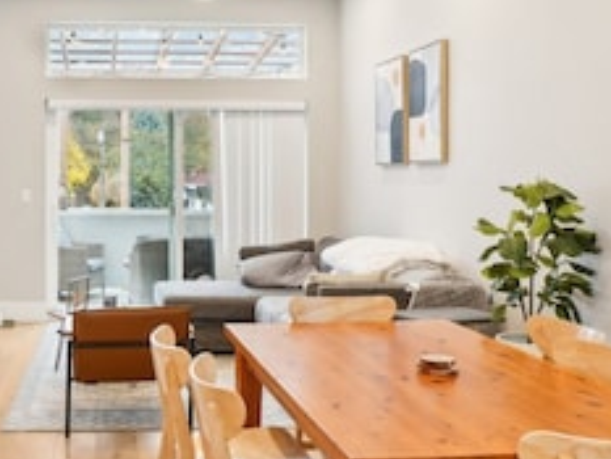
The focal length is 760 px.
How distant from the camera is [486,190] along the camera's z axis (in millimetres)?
4783

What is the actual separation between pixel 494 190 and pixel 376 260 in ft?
3.00

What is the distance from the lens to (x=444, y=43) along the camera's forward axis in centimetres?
517

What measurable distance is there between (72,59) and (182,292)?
257 centimetres

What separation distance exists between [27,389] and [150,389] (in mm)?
777

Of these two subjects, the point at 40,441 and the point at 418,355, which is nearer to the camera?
the point at 418,355

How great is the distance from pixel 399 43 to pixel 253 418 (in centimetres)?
378

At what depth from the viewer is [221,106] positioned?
6984 mm

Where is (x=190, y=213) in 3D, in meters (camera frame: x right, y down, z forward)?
(-1.12, -0.15, 7.09)

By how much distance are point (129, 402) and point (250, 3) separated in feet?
13.3

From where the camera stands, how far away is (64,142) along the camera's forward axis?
264 inches

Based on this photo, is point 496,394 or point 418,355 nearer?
point 496,394

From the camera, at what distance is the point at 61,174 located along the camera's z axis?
22.1 ft

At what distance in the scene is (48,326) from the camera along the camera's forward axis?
644 centimetres

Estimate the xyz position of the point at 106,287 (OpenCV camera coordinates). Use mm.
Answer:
(-1884, 542, 6926)

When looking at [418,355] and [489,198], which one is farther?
[489,198]

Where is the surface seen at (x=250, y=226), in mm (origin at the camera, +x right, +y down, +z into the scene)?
(-555, -33, 7118)

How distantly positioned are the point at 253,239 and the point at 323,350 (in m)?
4.51

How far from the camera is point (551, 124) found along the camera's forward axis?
13.4 ft

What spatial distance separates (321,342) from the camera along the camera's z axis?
279 centimetres

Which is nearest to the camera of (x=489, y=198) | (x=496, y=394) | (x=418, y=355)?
(x=496, y=394)

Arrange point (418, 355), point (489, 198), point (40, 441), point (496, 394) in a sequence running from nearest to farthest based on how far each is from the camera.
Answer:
point (496, 394) → point (418, 355) → point (40, 441) → point (489, 198)

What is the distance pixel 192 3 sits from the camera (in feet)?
22.4
